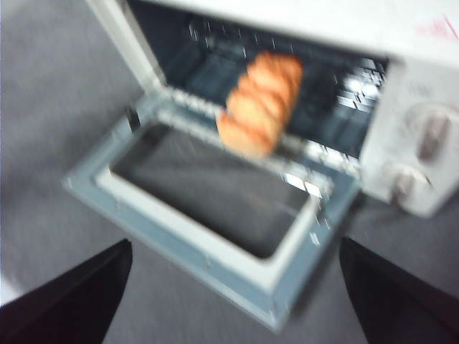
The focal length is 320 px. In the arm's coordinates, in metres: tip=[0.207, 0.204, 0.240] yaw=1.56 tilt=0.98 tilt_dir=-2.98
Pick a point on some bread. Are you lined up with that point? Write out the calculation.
Bread: pixel (259, 103)
Going straight down, the gripper lands at: (290, 331)
Offset right in the picture ≈ -0.001 m
Offset up in the picture ≈ 0.164 m
Picture right, in the arm's axes = (cos(yaw), sin(yaw)) = (cos(1.56), sin(1.56)) = (0.011, 1.000)
Picture up, in the arm's axes = (-sin(yaw), cos(yaw)) = (-1.000, 0.011)
Move = offset right · picture right + offset up · picture up = -0.001 · (0.011, 1.000) + 0.164 · (-1.000, 0.011) = (-0.164, 0.001) m
Target = tip + move = (0.207, 0.204) + (-0.164, 0.001) = (0.043, 0.205) m
Length of the move = √((-0.164)² + 0.001²) = 0.164 m
Lined up (within 0.02 m)? 0.164 ≥ 0.02, so no
